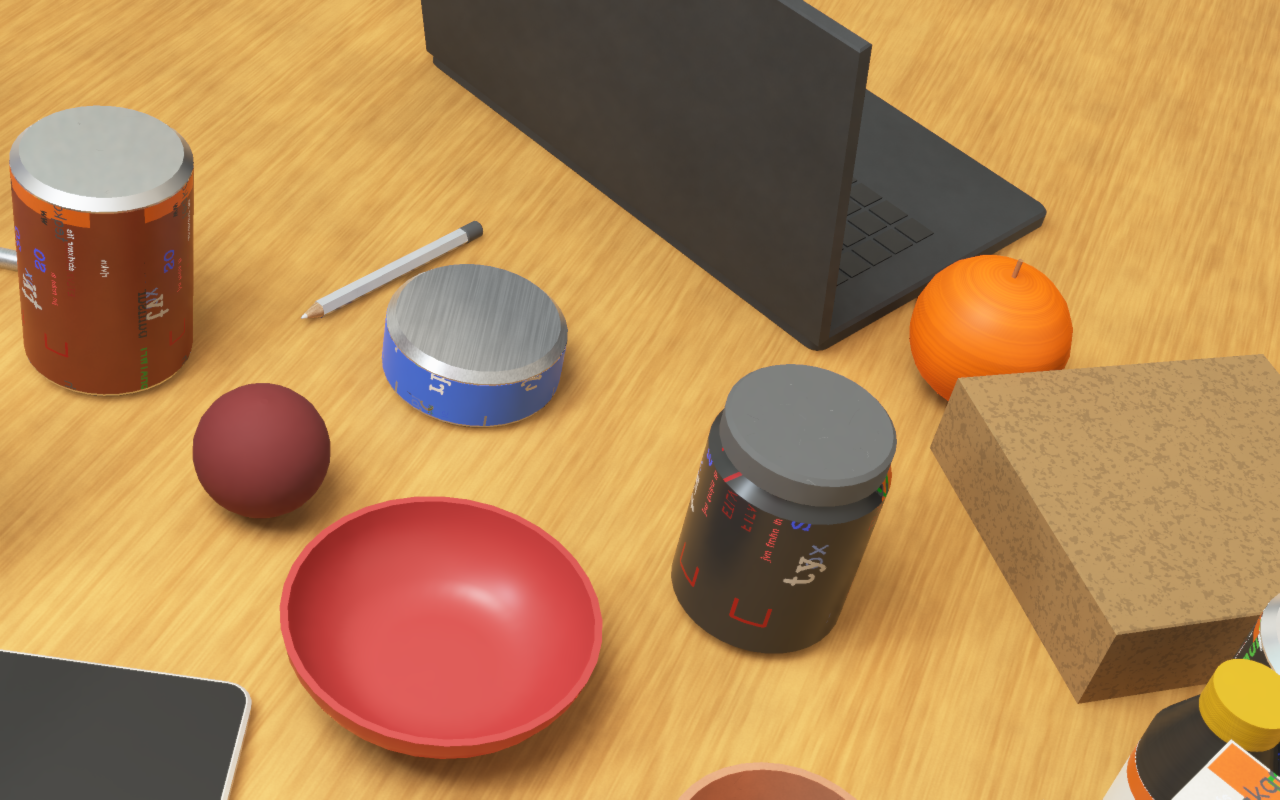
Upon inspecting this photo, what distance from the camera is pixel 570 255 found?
35.56 inches

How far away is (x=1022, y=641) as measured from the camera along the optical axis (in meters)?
0.758

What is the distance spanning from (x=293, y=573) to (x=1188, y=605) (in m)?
0.370

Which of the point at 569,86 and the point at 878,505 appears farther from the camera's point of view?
the point at 569,86

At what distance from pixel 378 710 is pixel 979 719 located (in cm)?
25.0

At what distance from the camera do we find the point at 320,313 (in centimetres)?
82.6

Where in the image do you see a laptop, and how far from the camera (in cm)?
(739,145), 82.4 cm

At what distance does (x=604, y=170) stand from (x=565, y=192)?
0.087 feet

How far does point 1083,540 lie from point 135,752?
0.399 m

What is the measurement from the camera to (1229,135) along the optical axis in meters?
1.122

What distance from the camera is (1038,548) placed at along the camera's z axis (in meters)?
0.755

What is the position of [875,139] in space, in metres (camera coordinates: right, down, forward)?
(0.140, -0.154, 1.018)

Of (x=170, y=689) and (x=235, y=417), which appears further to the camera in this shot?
(x=235, y=417)

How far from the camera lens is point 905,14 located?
45.85 inches

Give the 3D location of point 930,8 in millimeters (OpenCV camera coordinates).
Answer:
(199, -268, 1177)

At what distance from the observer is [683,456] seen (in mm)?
806

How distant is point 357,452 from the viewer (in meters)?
0.770

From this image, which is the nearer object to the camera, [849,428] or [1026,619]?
[849,428]

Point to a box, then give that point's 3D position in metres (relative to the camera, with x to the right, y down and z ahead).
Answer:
(1126, 510), at (0.216, 0.049, 0.761)
